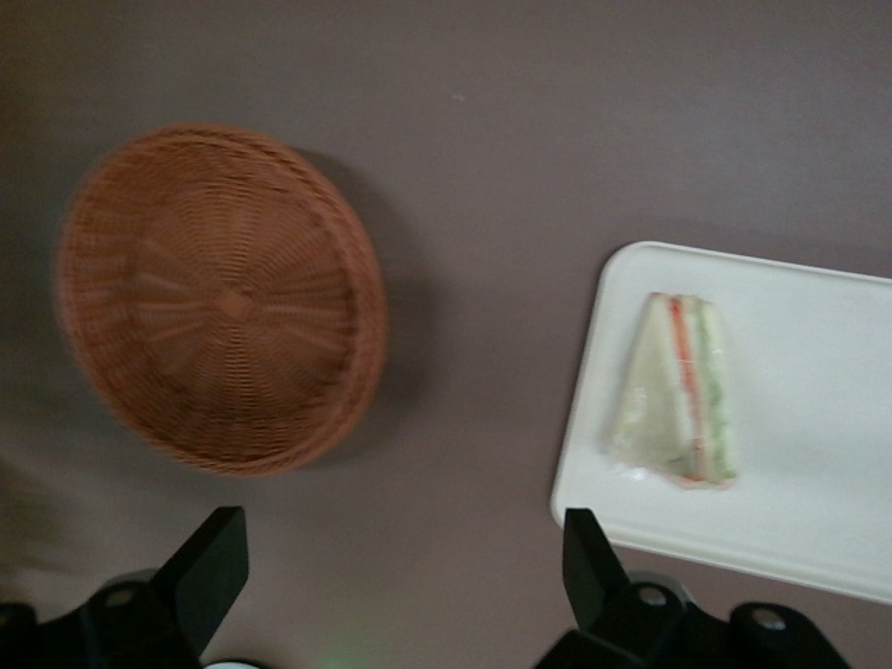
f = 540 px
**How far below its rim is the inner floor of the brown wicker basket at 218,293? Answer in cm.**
4.4 centimeters

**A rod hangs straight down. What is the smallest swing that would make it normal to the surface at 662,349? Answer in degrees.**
9°

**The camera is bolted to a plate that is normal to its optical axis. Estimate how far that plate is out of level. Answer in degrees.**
16°

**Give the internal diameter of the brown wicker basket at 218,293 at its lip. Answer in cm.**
27.6 centimeters

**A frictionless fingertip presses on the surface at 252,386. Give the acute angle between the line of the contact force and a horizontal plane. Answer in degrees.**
85°

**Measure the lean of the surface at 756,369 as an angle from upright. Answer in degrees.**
89°

